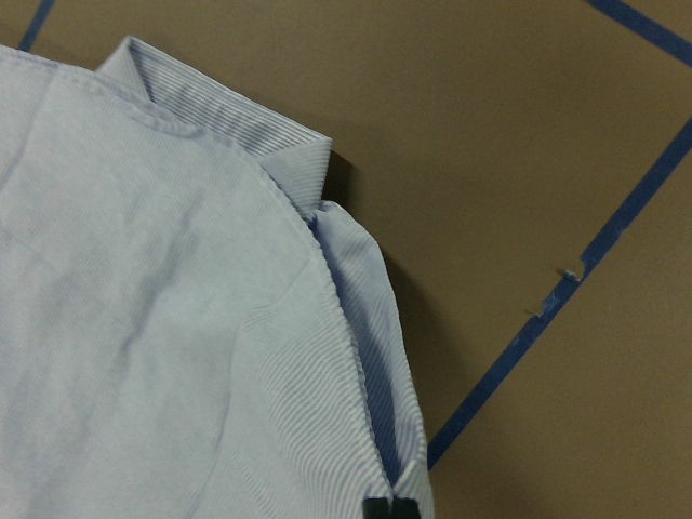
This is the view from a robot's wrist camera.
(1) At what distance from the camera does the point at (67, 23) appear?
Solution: ~33.1 cm
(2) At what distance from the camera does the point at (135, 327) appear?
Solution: ~27.9 cm
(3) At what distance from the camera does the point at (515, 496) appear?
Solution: ~28.6 cm
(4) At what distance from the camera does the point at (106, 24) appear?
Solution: ~32.9 cm
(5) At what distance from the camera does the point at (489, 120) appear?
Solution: ~28.1 cm
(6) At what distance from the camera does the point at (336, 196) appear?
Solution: ~29.7 cm
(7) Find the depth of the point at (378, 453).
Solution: ~16.3 cm
